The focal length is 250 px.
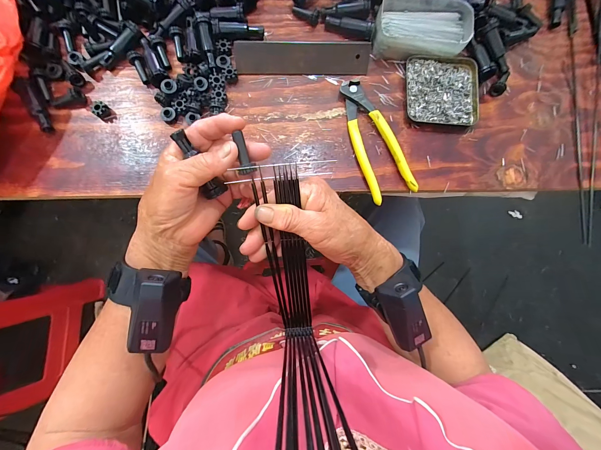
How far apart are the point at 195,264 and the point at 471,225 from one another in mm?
1063

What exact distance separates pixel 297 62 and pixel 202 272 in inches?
15.60

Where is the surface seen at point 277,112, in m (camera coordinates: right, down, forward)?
(-0.030, -0.149, 0.338)

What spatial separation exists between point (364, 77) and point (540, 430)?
1.347ft

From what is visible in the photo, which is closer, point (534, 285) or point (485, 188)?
point (485, 188)

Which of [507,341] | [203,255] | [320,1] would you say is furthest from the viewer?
[507,341]

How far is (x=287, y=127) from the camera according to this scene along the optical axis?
1.098ft

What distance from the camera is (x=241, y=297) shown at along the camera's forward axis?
486 mm

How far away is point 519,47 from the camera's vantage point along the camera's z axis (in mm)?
360

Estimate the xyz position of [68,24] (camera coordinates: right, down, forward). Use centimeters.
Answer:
(-29.8, -25.8, 32.6)

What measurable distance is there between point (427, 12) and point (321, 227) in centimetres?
35.2

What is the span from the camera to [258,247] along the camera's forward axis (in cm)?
26.2

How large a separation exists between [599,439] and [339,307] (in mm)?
934

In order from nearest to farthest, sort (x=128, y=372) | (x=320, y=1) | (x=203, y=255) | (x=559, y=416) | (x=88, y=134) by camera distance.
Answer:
(x=128, y=372) → (x=88, y=134) → (x=320, y=1) → (x=203, y=255) → (x=559, y=416)

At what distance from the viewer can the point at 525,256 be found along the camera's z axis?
3.327 ft

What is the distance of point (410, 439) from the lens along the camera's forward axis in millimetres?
168

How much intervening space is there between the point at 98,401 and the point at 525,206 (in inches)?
52.22

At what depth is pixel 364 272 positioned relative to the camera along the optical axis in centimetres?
26.4

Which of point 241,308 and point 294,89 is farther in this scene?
point 241,308

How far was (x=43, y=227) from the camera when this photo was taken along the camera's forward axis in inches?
38.22

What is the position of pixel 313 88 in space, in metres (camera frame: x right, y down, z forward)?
(0.017, -0.184, 0.342)

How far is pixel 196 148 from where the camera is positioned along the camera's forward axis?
238mm
